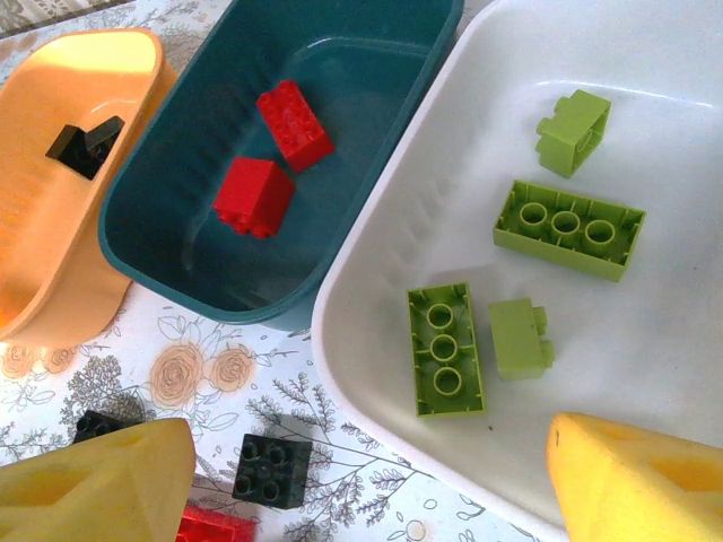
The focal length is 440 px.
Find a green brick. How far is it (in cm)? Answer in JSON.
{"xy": [517, 322], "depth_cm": 19.8}
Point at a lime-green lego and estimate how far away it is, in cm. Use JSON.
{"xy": [583, 234], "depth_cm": 21.5}
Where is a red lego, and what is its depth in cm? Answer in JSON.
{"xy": [302, 140], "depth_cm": 29.2}
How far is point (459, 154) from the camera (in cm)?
26.1
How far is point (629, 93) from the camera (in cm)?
25.1
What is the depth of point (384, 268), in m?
0.231
